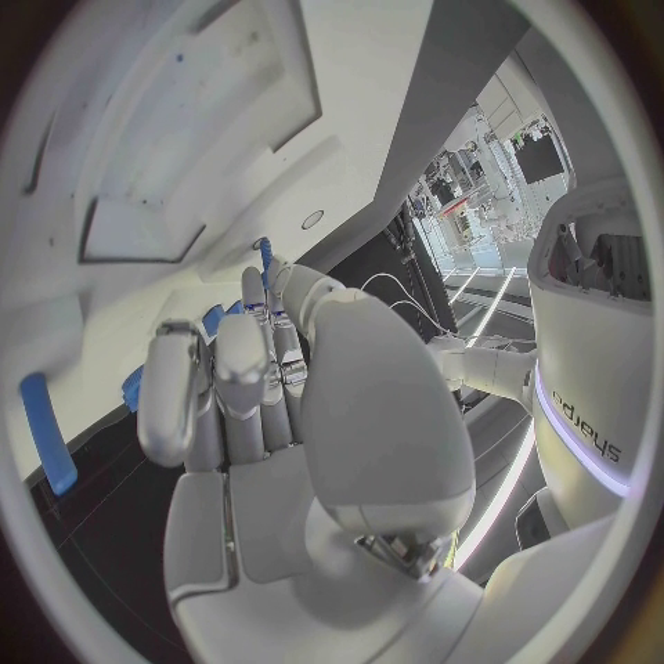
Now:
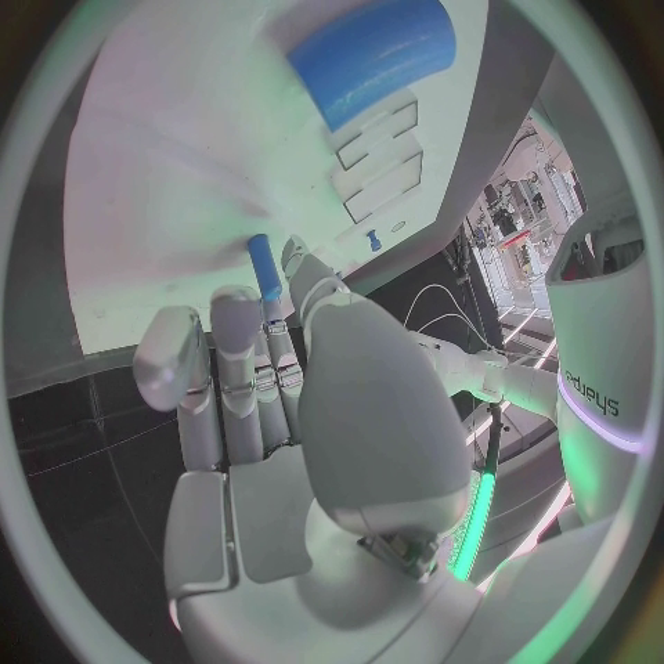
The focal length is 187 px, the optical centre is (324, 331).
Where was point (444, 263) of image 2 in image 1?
[387, 243]
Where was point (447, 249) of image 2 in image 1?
[389, 228]
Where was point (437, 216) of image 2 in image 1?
[375, 196]
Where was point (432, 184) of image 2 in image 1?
[367, 138]
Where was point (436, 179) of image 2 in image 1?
[374, 127]
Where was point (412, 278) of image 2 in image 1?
[352, 266]
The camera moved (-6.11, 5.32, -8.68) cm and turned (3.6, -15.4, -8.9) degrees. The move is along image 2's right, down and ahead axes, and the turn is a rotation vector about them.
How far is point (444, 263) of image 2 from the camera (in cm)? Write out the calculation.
In image 1: (387, 243)
Lens distortion: too large to triangulate
Estimated depth ≈ 66.1 cm
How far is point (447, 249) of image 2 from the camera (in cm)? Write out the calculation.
In image 1: (389, 228)
Lens distortion: too large to triangulate
Estimated depth ≈ 65.2 cm
